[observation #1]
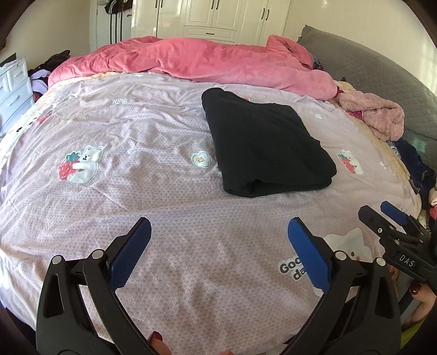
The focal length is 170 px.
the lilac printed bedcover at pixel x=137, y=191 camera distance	205 millimeters
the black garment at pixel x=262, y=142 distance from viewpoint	230 millimeters
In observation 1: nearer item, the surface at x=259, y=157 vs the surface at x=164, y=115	the surface at x=259, y=157
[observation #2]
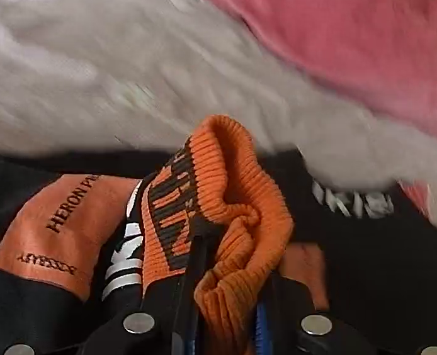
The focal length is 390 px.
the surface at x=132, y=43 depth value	342 millimeters
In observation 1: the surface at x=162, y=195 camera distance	210 millimeters
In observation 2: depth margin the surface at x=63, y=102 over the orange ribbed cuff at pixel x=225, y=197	149 millimeters
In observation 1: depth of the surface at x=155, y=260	151 millimeters
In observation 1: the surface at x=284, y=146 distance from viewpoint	234 millimeters
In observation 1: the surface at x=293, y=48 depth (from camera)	891 millimeters
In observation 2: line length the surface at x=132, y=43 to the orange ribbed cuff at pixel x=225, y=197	274 millimeters
